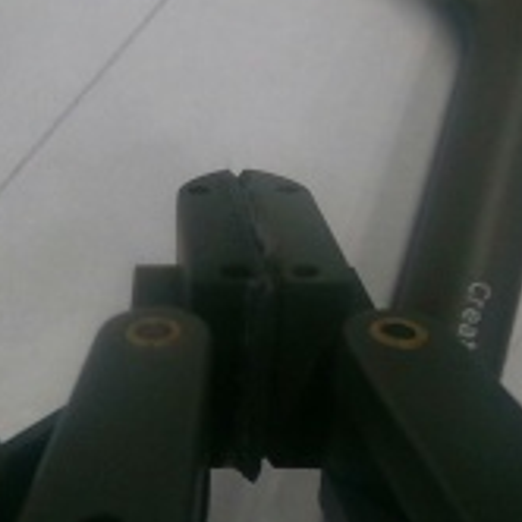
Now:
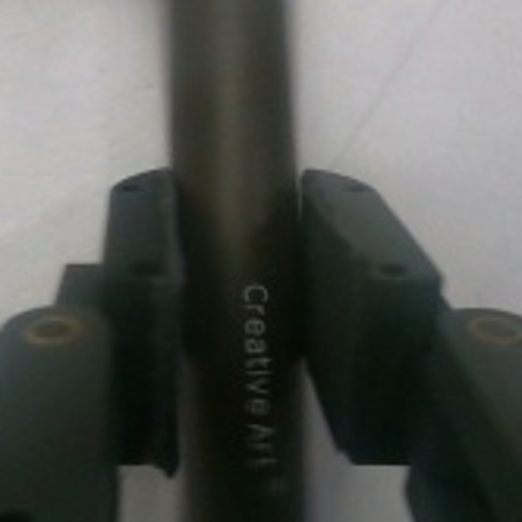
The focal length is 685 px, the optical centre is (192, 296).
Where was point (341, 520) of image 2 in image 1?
out of view
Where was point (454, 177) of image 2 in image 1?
out of view
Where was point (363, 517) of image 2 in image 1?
out of view
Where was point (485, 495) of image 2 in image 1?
on the gripper
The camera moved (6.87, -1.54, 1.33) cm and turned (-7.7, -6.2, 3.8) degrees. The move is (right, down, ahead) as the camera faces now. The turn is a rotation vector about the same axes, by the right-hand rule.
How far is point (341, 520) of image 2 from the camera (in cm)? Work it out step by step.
In image 1: out of view, so can't triangulate
Estimated depth ~ 11.1 cm
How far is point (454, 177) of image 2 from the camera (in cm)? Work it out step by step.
In image 1: out of view, so can't triangulate
Estimated depth ~ 10.9 cm
